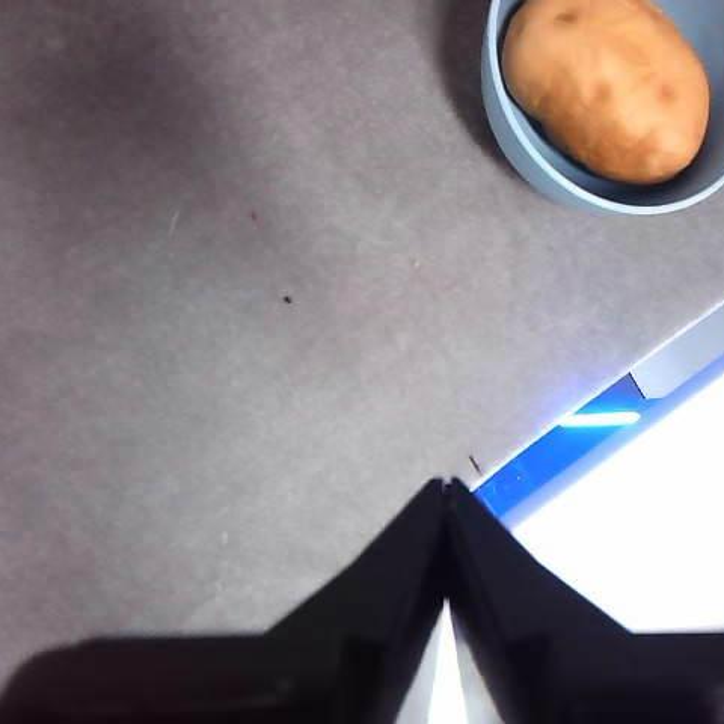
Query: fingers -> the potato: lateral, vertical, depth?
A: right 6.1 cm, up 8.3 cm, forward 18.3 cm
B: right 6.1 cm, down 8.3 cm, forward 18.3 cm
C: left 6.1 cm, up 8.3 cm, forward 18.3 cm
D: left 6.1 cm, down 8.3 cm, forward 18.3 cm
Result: A
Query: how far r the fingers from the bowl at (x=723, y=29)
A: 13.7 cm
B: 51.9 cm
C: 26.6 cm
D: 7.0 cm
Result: C
